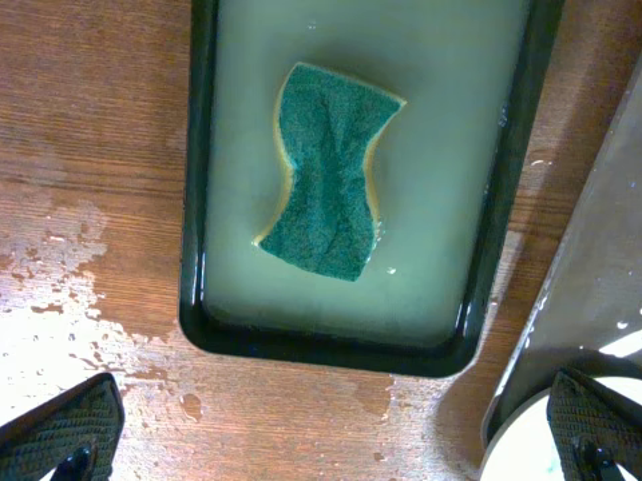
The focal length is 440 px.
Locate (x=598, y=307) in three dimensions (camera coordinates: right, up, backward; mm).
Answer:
(198, -48, -300)

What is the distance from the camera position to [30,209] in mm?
295

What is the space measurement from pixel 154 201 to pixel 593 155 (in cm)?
28.9

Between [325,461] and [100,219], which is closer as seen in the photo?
[100,219]

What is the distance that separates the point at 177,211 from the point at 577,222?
0.268 metres

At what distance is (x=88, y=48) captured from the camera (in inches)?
10.57

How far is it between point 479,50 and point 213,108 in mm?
166

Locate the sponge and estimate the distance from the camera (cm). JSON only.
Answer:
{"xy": [331, 174], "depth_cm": 26.2}

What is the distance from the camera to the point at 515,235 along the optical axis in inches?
11.38

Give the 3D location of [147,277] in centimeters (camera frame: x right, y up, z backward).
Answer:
(-12.0, -2.6, -30.6)

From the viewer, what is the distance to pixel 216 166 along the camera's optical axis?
28.1cm

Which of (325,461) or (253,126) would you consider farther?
(325,461)

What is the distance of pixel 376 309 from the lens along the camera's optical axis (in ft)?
0.993

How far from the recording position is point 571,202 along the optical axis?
11.09 inches

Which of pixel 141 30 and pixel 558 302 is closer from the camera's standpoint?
pixel 141 30

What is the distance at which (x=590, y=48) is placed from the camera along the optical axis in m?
0.257

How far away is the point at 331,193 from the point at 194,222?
3.48 inches

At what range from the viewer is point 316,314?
1.002 feet
